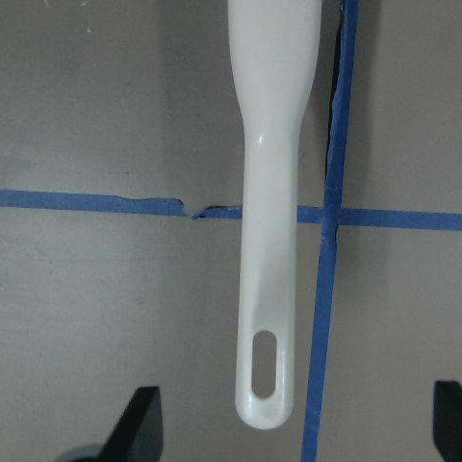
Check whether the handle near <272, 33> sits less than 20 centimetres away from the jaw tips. yes
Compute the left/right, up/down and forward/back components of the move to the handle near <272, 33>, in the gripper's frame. 0.8 centimetres to the left; 13.4 centimetres up; 3.1 centimetres forward
